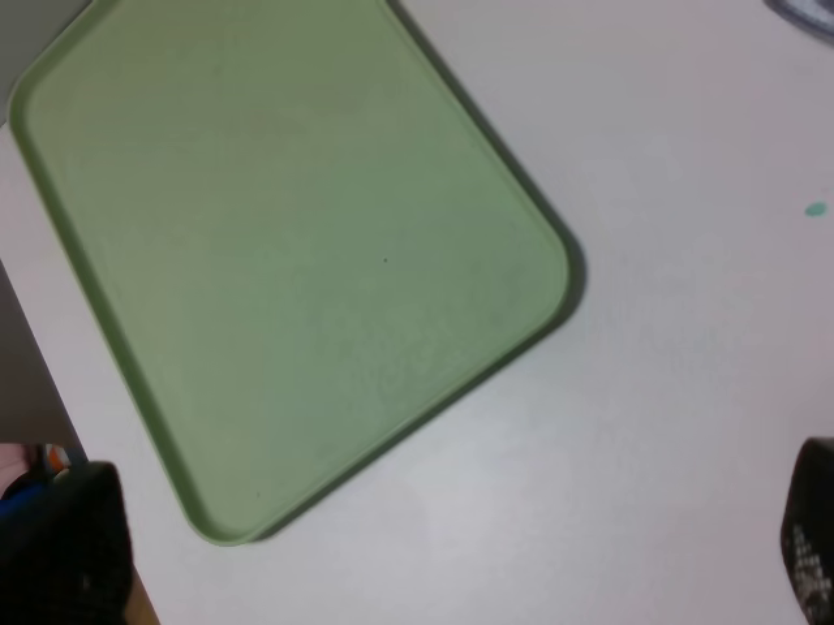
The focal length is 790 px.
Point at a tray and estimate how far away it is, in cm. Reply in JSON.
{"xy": [261, 261], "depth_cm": 47.6}
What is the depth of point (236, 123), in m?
0.497
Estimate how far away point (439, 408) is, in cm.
42.2
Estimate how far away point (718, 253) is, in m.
0.379
